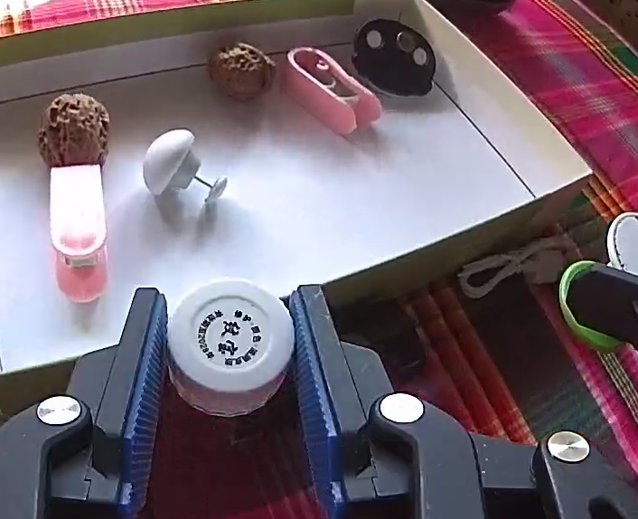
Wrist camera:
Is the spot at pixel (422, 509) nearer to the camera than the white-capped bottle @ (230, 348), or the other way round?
The spot at pixel (422, 509)
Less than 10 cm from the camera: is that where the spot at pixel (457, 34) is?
Nope
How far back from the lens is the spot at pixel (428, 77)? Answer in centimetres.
27.4 cm
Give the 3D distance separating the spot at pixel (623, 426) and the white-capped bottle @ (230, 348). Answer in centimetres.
17.7 cm
